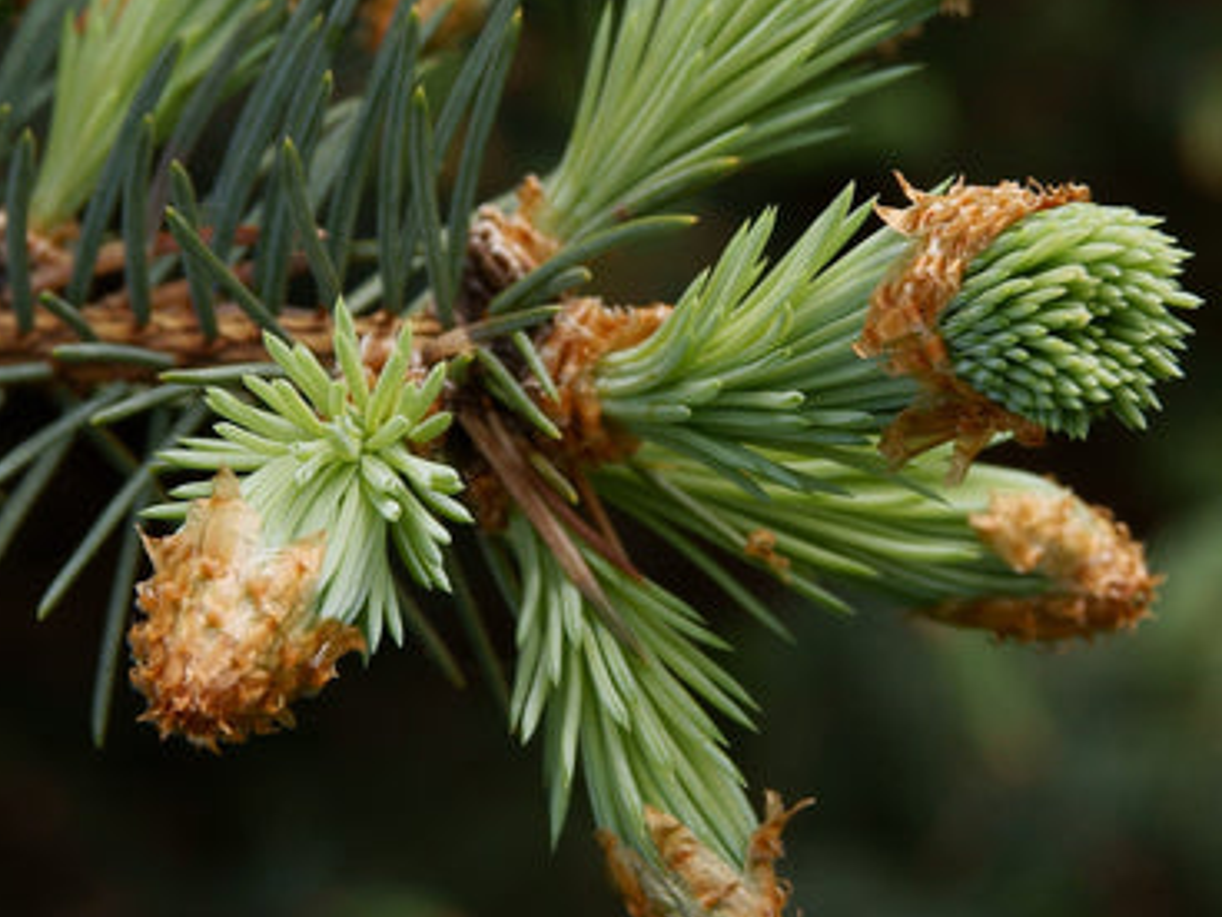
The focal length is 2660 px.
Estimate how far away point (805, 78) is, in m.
0.139
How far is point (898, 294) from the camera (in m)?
0.127
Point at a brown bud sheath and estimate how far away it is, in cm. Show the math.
Position in the image: (931, 297)
Endpoints: (918, 453), (967, 184)
Apparent size = √((967 − 918)² + (453 − 184)²) = 273 px
Actual size ≈ 1.3 cm
Distance from the camera = focal length × actual size / apparent size = 2660 × 1.3 / 273 = 12.7 cm
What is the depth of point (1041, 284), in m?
0.123
